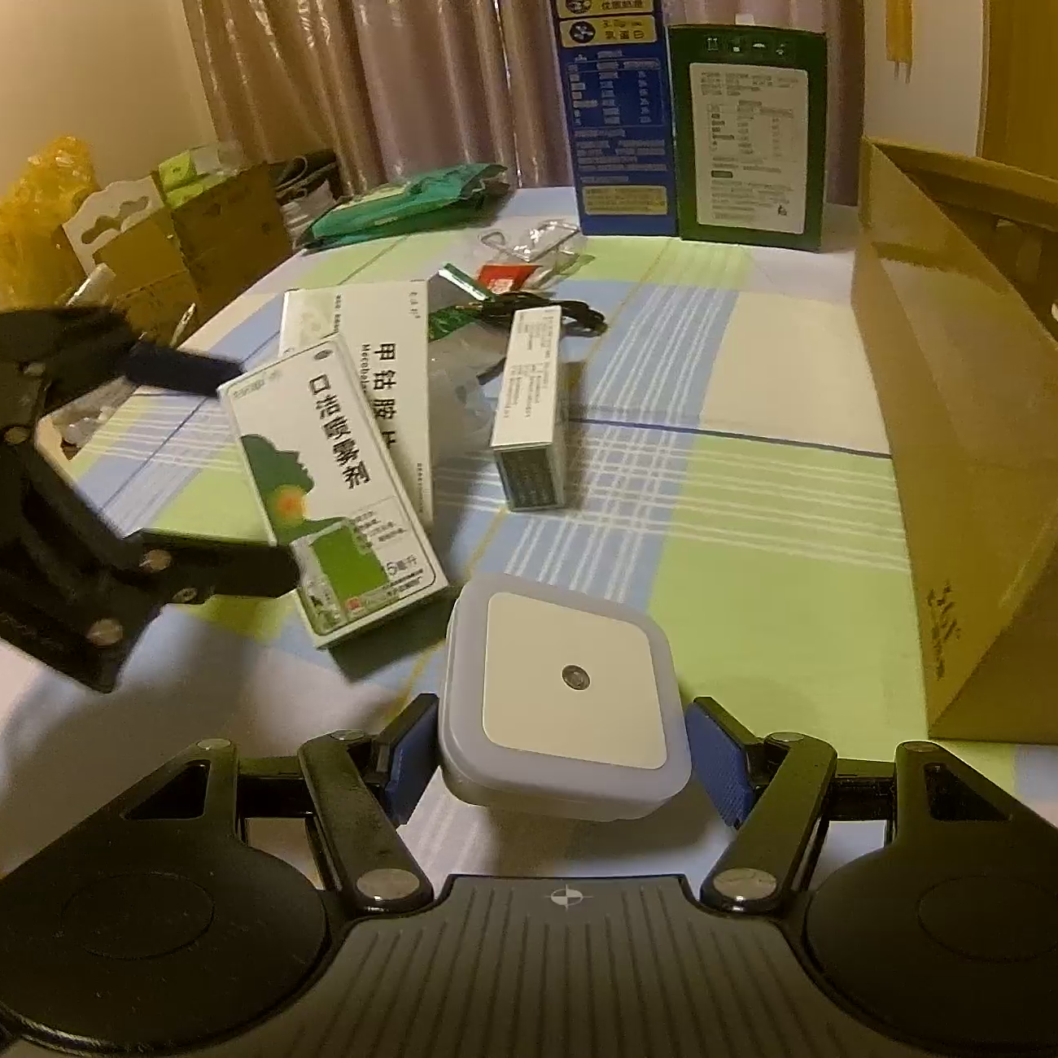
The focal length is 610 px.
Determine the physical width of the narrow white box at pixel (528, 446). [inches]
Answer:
Just about 1.2 in.
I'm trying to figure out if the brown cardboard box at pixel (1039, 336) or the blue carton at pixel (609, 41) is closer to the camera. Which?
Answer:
That's the brown cardboard box.
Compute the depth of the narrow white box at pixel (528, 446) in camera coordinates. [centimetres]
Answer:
It's roughly 25.0 cm from the lens.
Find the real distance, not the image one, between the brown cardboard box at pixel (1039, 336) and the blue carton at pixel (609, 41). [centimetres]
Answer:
About 44.8 cm, straight-line.
